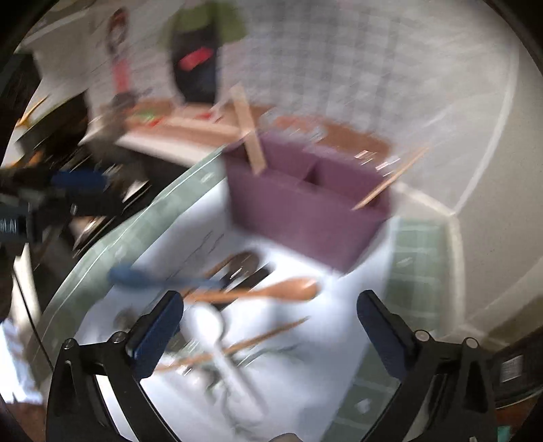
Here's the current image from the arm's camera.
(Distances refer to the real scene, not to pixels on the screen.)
The segment joining point (384, 105) and point (339, 315) has a length of 0.275 m.
The segment joining point (265, 305) and point (274, 380) has a length of 0.083 m.
The segment joining point (193, 210) and point (435, 135) has a length of 0.373 m.
From the lens, point (339, 315) is about 0.208 m away.
Point (265, 305) lies at roughly 0.216 m from the camera.
The estimated depth of point (395, 206) from the camera is 0.298 m.
